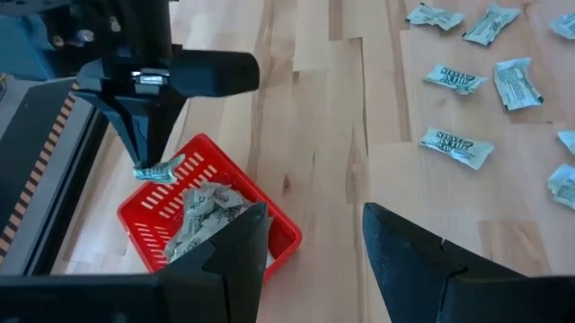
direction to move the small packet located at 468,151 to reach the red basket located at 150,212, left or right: left
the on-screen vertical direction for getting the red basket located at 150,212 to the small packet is up
